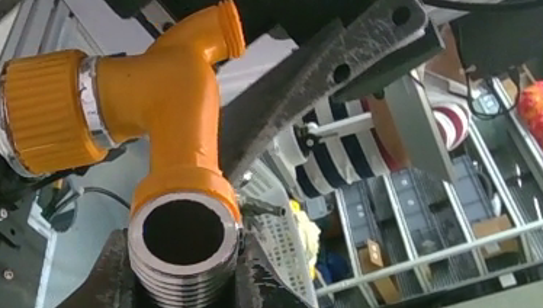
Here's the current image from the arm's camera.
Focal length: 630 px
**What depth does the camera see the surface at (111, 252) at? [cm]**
12.2

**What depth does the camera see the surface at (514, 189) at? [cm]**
451.3

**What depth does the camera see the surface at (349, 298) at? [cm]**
454.9

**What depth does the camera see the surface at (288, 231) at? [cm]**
114.3

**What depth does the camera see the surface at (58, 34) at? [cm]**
77.8

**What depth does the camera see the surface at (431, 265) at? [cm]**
445.0

